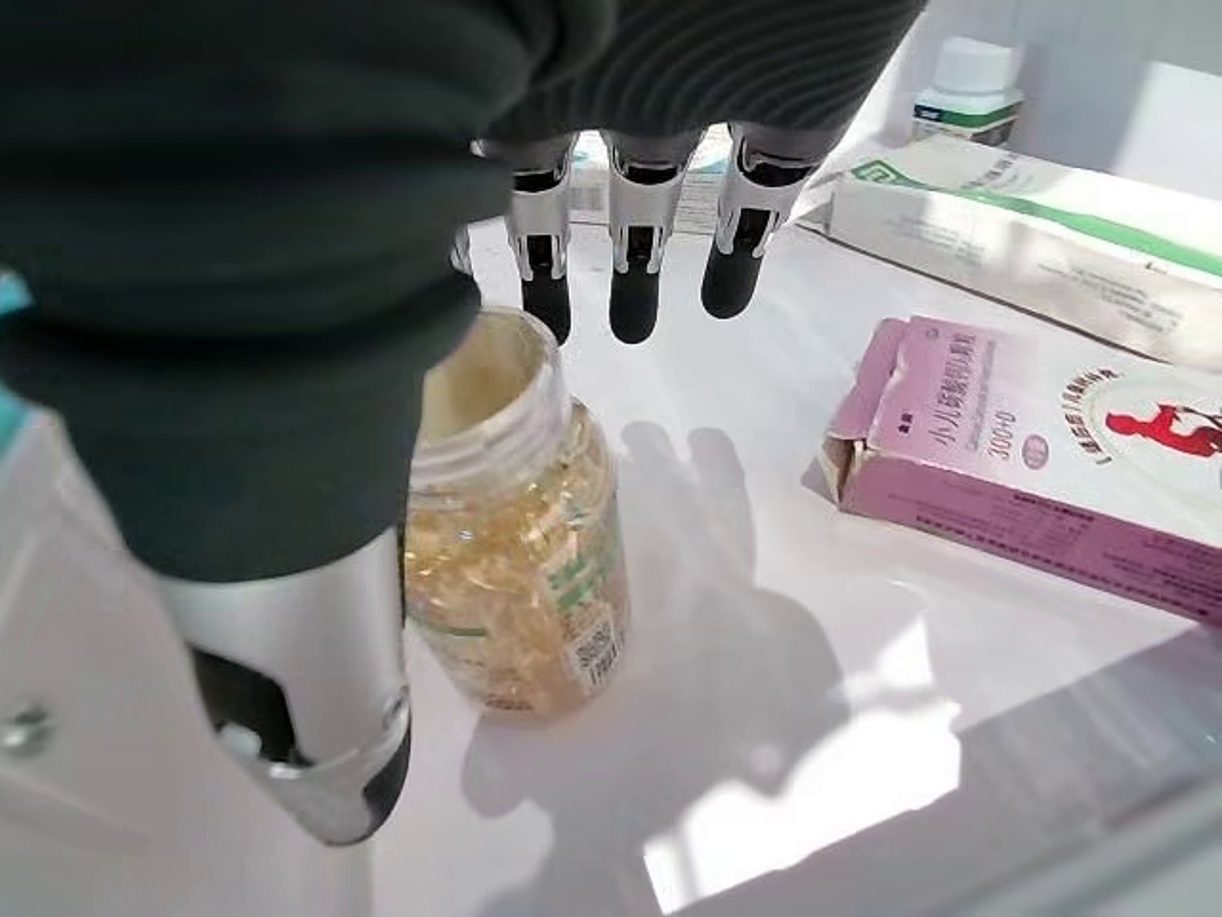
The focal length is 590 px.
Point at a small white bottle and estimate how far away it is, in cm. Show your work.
Position in the image: (974, 104)
Opposite edges: (965, 138), (973, 41)
Span in pixels = √((973 − 965)² + (138 − 41)²) = 97 px
Actual span ≈ 4.9 cm
Depth = focal length × actual span ÷ span in pixels = 590 × 4.9 ÷ 97 = 29.8 cm
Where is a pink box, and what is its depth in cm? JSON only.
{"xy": [1058, 459], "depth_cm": 16.8}
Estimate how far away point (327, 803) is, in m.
0.079
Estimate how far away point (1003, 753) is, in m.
0.149
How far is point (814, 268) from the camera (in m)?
0.293
